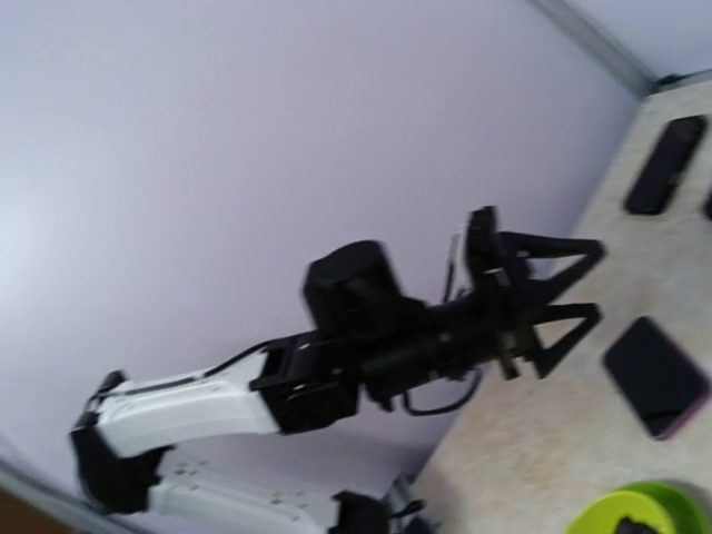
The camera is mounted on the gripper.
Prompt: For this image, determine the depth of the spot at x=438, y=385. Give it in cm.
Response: about 80.8 cm

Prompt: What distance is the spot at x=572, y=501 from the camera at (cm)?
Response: about 50.6 cm

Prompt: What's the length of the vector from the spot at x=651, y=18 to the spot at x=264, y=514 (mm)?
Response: about 804 mm

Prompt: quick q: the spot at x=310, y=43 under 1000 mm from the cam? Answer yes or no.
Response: yes

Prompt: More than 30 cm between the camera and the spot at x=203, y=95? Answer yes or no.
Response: yes

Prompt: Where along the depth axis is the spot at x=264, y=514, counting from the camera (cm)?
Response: about 54.0 cm

